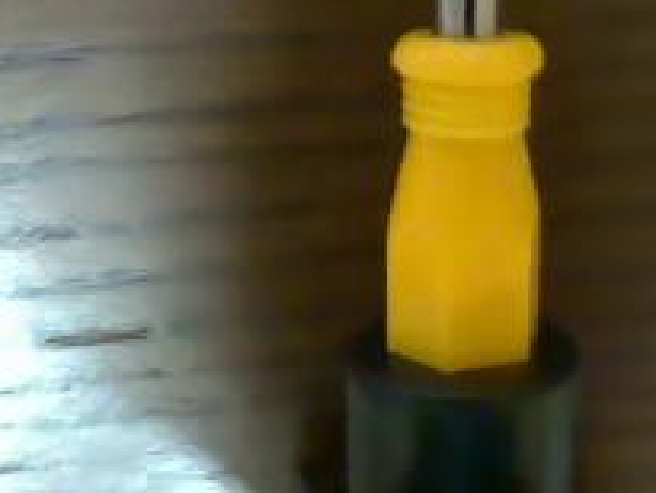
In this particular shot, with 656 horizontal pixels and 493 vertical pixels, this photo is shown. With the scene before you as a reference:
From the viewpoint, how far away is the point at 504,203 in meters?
0.07

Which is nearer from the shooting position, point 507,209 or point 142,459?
point 507,209

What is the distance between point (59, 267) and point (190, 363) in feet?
0.04

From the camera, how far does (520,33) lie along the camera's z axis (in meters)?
0.08

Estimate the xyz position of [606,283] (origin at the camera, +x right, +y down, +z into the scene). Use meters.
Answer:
(0.024, 0.003, 0.087)

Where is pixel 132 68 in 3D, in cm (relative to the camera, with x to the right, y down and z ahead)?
(-1.5, -1.4, 8.2)

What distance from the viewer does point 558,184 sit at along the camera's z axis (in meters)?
0.08

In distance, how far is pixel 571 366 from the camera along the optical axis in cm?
7.7

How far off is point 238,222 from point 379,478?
2.4cm

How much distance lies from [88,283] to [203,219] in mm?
11

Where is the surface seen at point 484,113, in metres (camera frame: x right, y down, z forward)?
(0.011, -0.009, 0.072)

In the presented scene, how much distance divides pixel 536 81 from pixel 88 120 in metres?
0.04

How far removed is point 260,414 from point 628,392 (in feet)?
0.11

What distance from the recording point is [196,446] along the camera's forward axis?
0.09 metres

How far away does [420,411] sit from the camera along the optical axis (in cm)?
7.5

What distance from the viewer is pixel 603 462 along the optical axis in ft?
0.31

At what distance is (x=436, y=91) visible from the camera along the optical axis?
0.07m

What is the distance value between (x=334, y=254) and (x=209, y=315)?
12mm

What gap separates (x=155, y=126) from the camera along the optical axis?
0.274 feet
